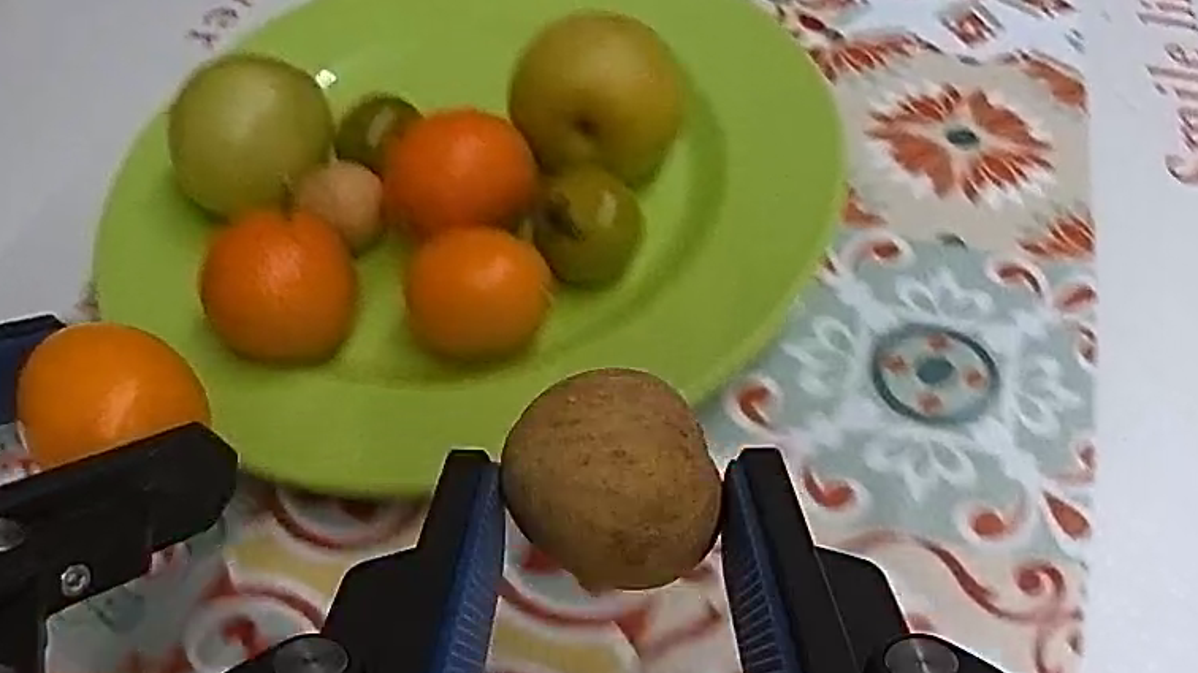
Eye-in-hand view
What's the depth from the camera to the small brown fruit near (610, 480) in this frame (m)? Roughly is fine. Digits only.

0.10

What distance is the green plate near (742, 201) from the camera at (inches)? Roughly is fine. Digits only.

10

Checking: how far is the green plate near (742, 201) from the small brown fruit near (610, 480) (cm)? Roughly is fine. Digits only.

16

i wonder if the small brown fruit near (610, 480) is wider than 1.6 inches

no

